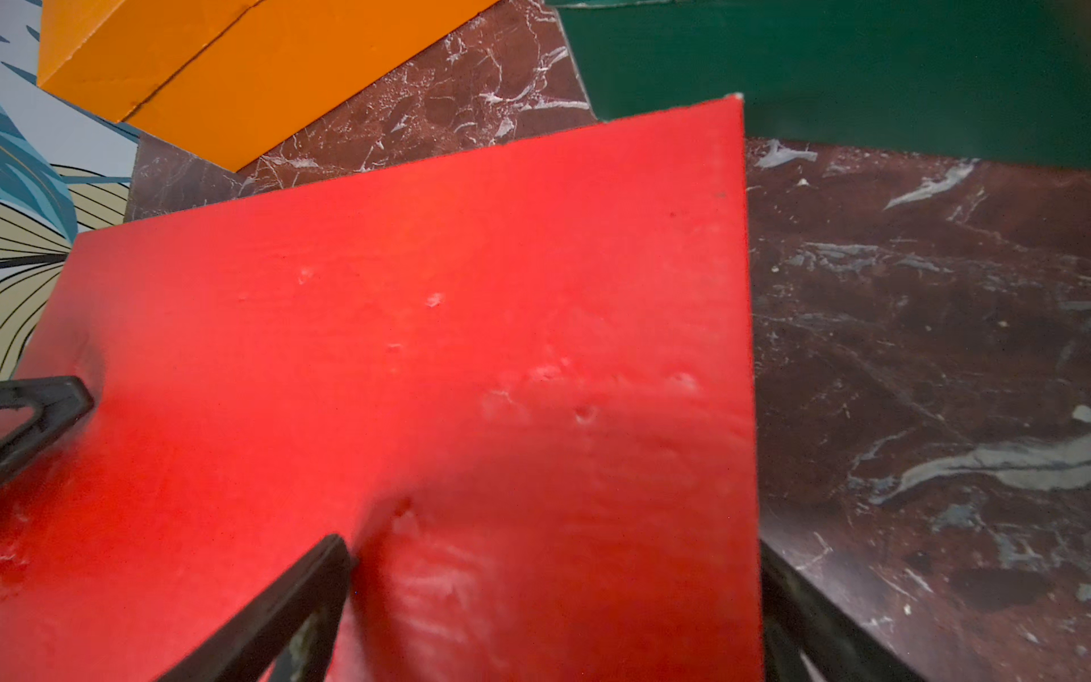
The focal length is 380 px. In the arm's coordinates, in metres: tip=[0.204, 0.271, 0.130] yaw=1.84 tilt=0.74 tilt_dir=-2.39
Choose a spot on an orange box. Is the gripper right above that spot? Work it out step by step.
Orange box: pixel (217, 74)
Where the gripper would land: (538, 554)
Offset right in the image ≈ -0.268 m
Offset up in the image ≈ 0.253 m
Image right, in the arm's axes = (cos(yaw), sin(yaw)) = (cos(1.84), sin(1.84)) = (-0.266, 0.964)
Image up, in the arm's axes = (-sin(yaw), cos(yaw)) = (-0.964, -0.266)
Move = offset right × image right + offset up × image up = -0.268 × (-0.266, 0.964) + 0.253 × (-0.964, -0.266) = (-0.173, -0.326) m
New position = tip + move = (0.204, 0.271) + (-0.173, -0.326) = (0.031, -0.055) m
Distance to move = √((-0.173)² + (-0.326)²) = 0.369 m
Lined up (within 0.02 m)? 0.369 ≥ 0.02, so no
